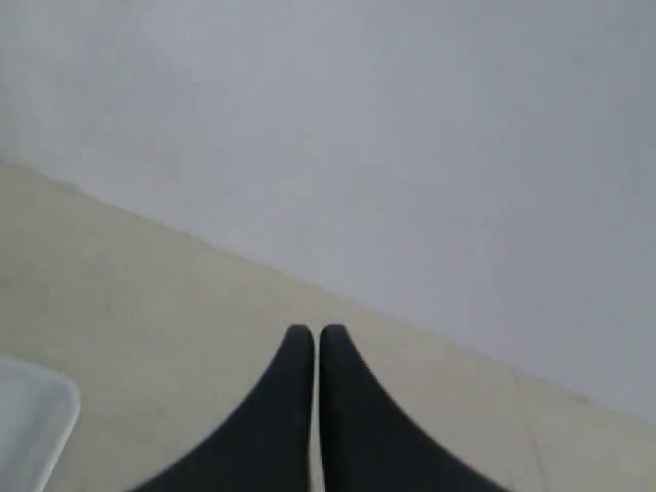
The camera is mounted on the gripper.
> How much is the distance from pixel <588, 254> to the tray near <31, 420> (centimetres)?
I'd say 54.7 centimetres.
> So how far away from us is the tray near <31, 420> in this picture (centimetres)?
Around 37.5 centimetres.
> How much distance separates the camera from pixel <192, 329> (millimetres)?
It's 502 millimetres away.
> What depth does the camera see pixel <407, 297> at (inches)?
Estimated at 24.5 inches.
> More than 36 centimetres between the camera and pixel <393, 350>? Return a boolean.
true
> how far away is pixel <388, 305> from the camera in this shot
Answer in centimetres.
Pixel <388, 305> sits about 63.3 centimetres away.
